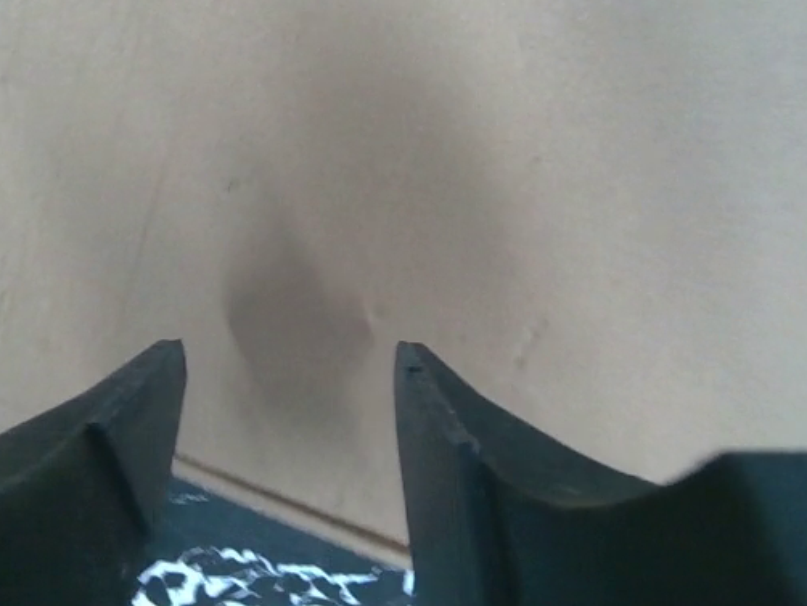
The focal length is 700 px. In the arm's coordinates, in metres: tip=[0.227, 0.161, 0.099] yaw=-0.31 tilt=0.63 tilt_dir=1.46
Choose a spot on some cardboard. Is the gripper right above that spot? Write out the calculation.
Cardboard: at (476, 106)
Spot straight below the gripper: (302, 318)
Error right in the image ≈ 0.039 m
Error up in the image ≈ 0.051 m
Image right, in the arm's axes = (cos(yaw), sin(yaw)) = (cos(-0.31), sin(-0.31)) = (0.952, -0.305)
Image up, in the arm's axes = (-sin(yaw), cos(yaw)) = (0.305, 0.952)
Move = error right × image right + error up × image up = 0.039 × (0.952, -0.305) + 0.051 × (0.305, 0.952) = (0.053, 0.037) m
Target = tip + move = (0.227, 0.161) + (0.053, 0.037) = (0.280, 0.198) m
Length of the move = √(0.053² + 0.037²) = 0.065 m
Lined up (within 0.02 m)? 0.065 ≥ 0.02, so no
